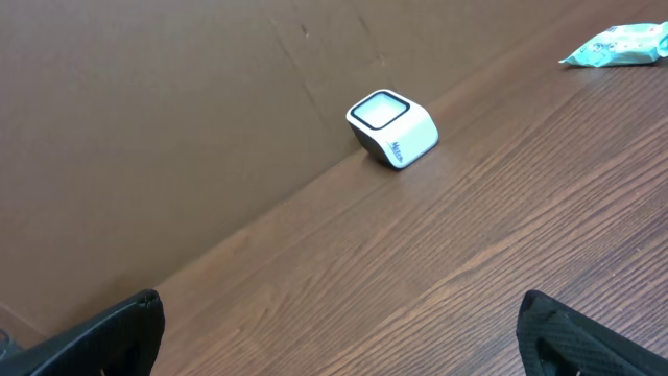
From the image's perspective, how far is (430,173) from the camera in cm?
45.4

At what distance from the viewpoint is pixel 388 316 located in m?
0.30

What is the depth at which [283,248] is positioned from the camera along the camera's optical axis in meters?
0.49

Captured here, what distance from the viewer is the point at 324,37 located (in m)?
0.57

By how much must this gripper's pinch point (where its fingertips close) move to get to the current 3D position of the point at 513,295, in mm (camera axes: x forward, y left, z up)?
(166, -138, -48)

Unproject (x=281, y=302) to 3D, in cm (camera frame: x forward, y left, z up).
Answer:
(39.5, 6.4, -13.2)

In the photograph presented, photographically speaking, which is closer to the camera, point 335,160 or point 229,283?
point 229,283

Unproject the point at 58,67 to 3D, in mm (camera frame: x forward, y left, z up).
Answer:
(476, 393, 173)

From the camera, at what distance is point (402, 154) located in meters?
0.49

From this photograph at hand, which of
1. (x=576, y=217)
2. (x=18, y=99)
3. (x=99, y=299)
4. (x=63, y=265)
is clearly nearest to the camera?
(x=576, y=217)

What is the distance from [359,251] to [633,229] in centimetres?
24.9

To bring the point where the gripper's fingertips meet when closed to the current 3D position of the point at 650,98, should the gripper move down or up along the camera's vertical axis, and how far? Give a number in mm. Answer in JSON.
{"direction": "up", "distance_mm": 131}

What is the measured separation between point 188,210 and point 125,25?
299 mm

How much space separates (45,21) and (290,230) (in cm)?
44.1

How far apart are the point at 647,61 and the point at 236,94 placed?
56.2cm

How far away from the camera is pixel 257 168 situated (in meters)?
0.61

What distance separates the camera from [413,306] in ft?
0.98

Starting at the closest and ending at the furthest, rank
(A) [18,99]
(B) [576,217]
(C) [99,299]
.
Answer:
(B) [576,217] → (A) [18,99] → (C) [99,299]

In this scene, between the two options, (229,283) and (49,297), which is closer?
(229,283)

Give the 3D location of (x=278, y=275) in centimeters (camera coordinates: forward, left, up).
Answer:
(44.4, 7.6, -11.2)

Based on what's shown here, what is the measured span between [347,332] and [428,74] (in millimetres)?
510

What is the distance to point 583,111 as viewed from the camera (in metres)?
0.40

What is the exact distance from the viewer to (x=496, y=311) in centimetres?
25.7

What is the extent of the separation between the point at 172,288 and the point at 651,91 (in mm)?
706

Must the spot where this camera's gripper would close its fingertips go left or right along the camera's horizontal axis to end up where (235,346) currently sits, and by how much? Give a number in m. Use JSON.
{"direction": "left", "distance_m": 0.110}

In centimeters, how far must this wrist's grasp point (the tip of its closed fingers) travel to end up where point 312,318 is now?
27.4

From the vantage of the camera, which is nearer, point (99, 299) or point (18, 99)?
point (18, 99)
